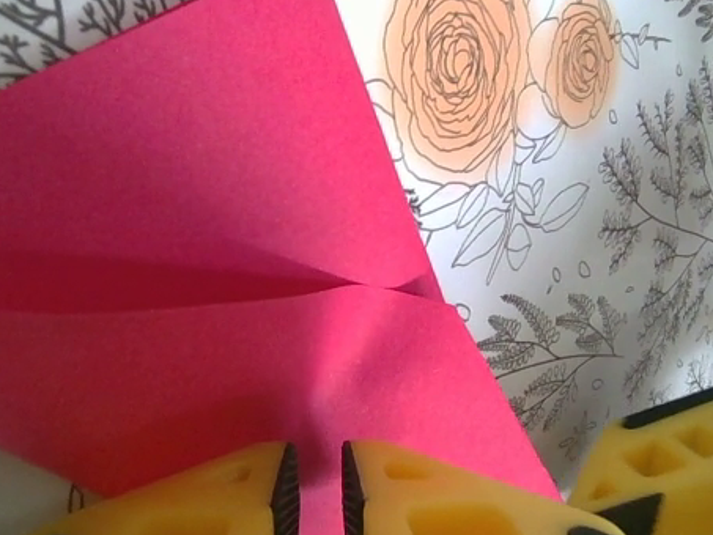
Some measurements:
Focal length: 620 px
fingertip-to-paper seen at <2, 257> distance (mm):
56
